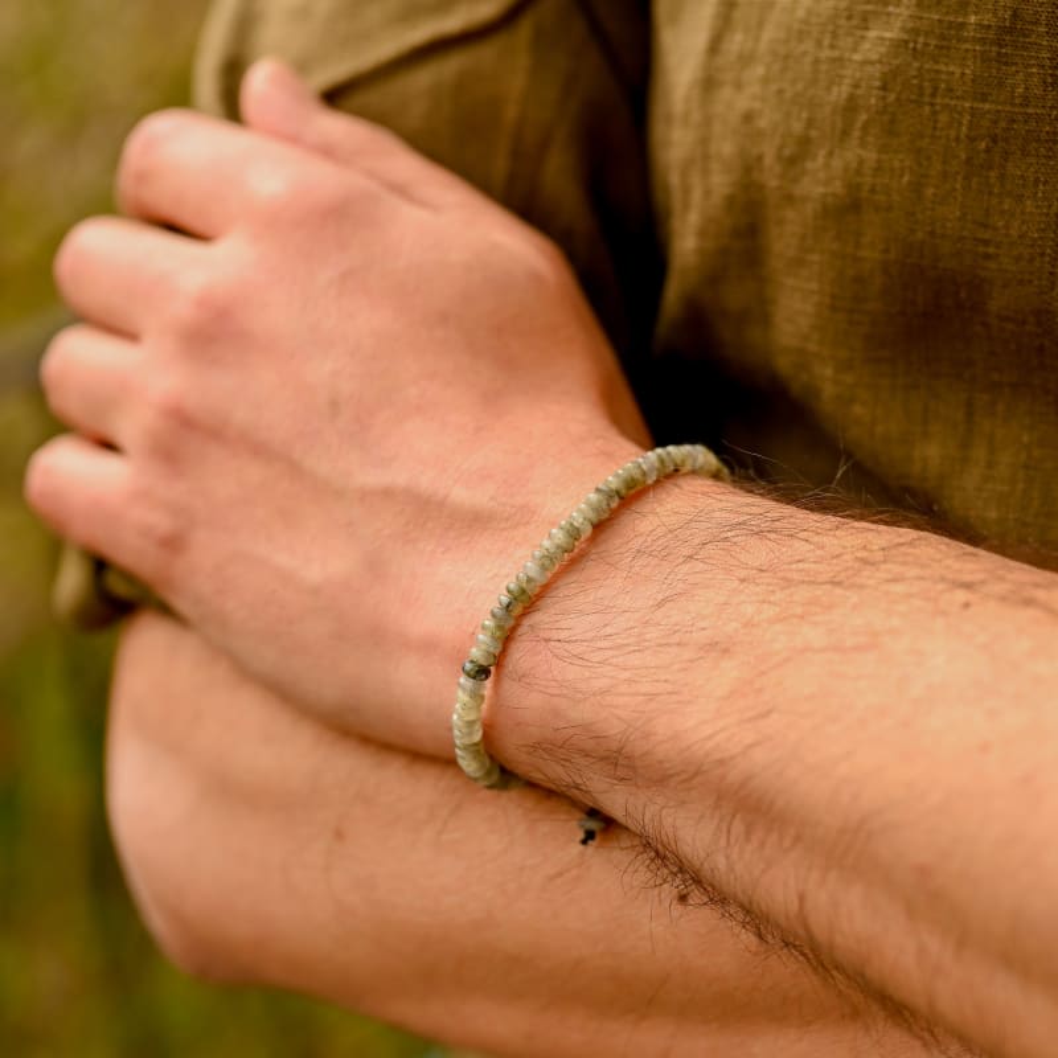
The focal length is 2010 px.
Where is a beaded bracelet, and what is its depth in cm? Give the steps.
Pixel: (537, 579)
Opposite edges: (455, 757), (669, 445)
Size in the image = sqrt((669 - 455)^2 + (757 - 445)^2) = 378 px
Actual size: about 6.2 cm
Distance from the camera = focal length * actual size / size in the image = 2010 * 6.2 / 378 = 33.0 cm
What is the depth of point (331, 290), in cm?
36.5
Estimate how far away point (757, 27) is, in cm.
35.2
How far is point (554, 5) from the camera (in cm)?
38.9
